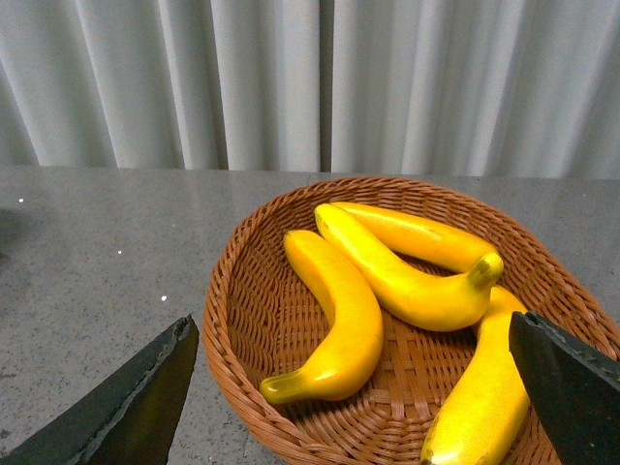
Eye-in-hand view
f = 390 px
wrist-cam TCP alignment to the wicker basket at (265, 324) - Left by 0.043 m and down by 0.139 m.
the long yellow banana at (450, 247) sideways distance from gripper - Right by 0.115 m.
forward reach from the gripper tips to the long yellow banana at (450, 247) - 0.213 m.
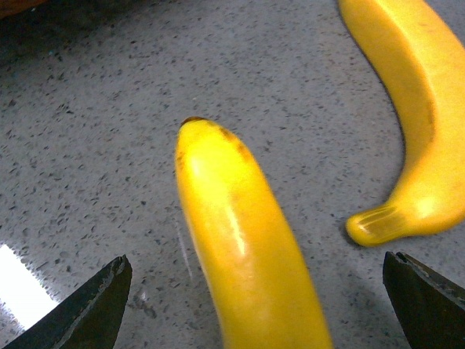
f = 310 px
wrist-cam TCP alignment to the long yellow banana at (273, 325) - Right by 0.008 m and down by 0.014 m.
